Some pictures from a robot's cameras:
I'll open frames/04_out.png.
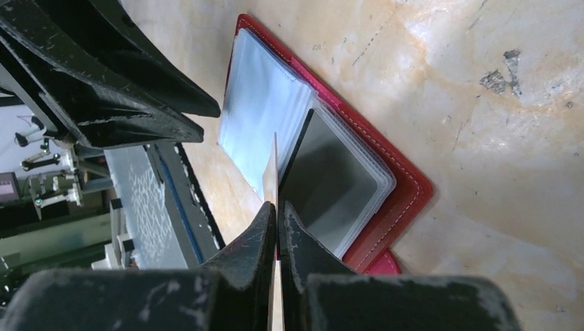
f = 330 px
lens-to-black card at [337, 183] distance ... 6 in
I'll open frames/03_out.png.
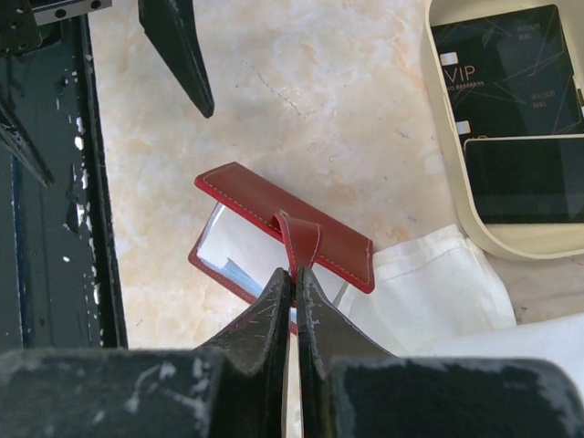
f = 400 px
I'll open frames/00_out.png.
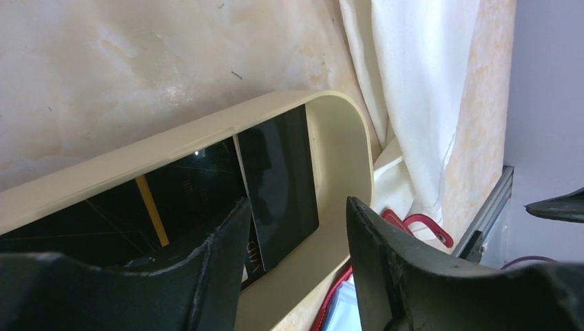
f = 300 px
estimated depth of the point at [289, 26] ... 7 in
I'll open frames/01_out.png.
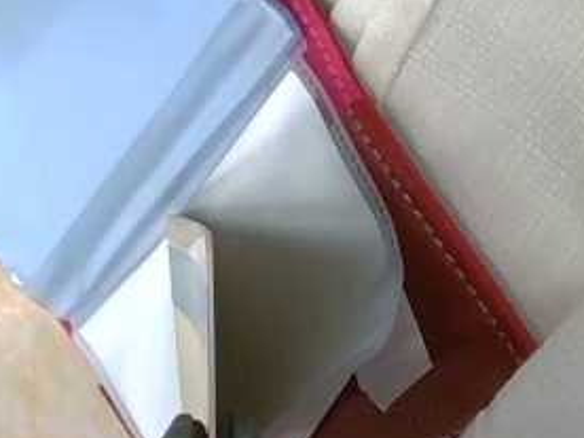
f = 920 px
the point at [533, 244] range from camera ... 6 in
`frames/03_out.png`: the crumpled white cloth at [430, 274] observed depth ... 10 in
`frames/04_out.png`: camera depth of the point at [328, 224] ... 6 in
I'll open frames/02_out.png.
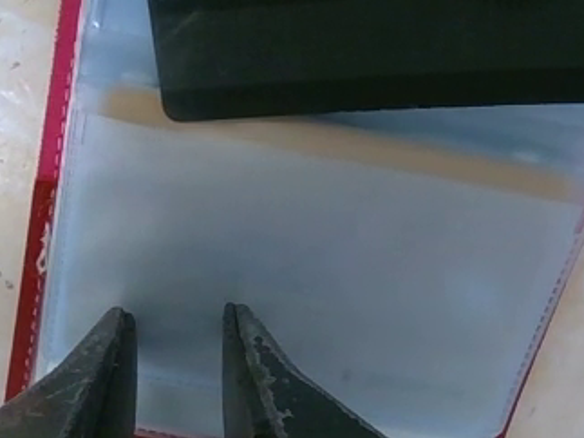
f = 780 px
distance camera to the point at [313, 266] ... 6 in
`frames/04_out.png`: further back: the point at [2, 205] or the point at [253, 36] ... the point at [2, 205]
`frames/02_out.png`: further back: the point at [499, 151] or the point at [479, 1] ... the point at [499, 151]
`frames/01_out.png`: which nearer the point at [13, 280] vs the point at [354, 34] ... the point at [354, 34]
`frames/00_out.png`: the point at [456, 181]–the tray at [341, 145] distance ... 12 in
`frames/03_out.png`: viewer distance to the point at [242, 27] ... 13 in
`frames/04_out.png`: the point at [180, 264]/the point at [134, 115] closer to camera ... the point at [134, 115]
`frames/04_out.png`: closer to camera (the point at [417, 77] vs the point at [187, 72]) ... the point at [417, 77]
